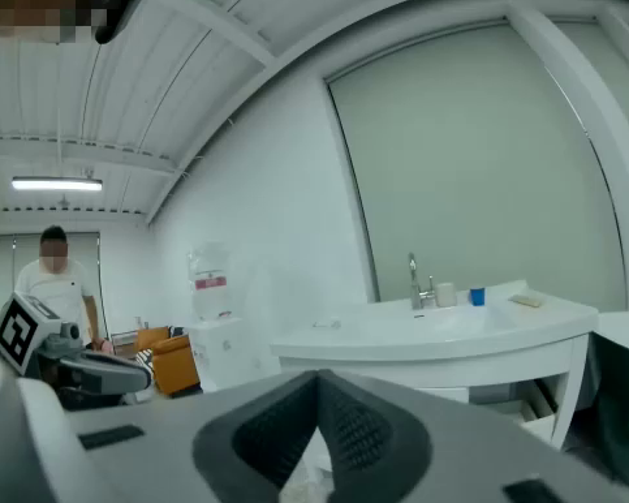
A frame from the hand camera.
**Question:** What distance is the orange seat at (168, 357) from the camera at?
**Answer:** Maybe 154.6 cm.

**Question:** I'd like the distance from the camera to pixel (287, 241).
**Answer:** Around 133.7 cm.

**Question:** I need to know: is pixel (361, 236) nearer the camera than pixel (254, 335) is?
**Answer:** Yep

